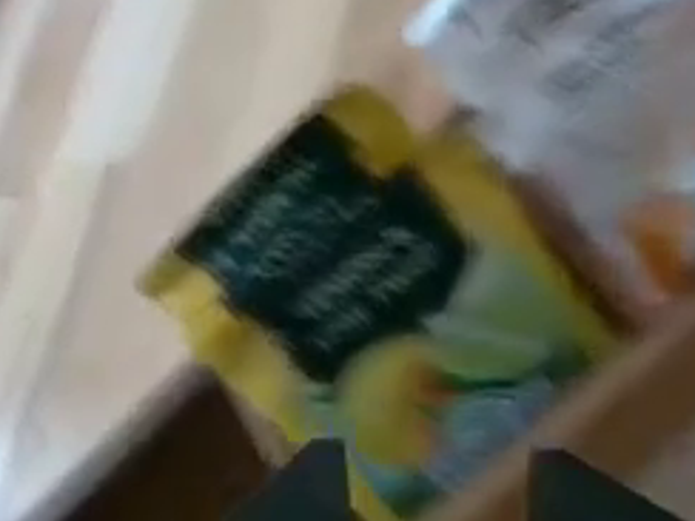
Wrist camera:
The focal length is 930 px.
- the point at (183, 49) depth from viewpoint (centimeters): 35
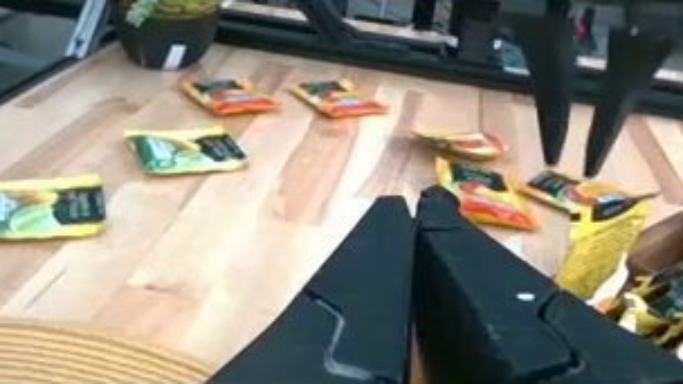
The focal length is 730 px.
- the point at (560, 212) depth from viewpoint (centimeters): 52
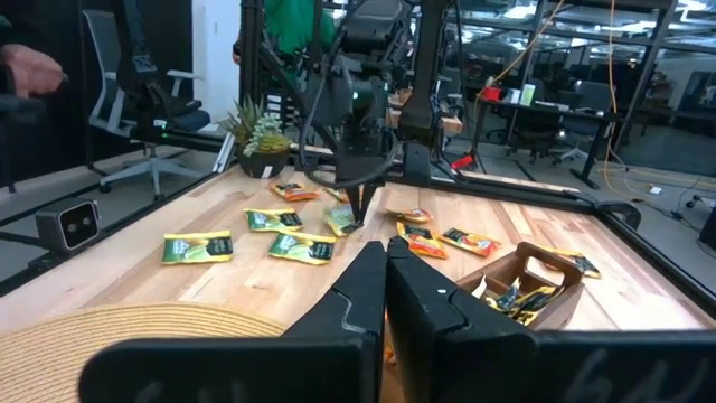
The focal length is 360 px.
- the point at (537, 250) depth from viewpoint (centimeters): 40
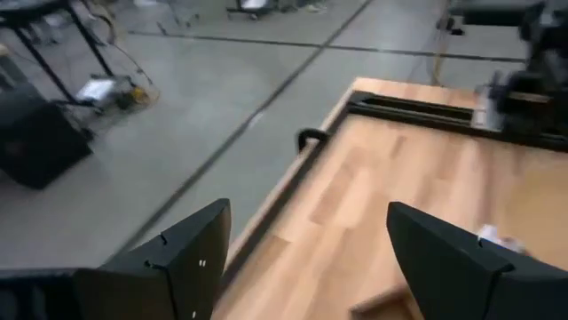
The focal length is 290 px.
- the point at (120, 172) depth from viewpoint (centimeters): 221
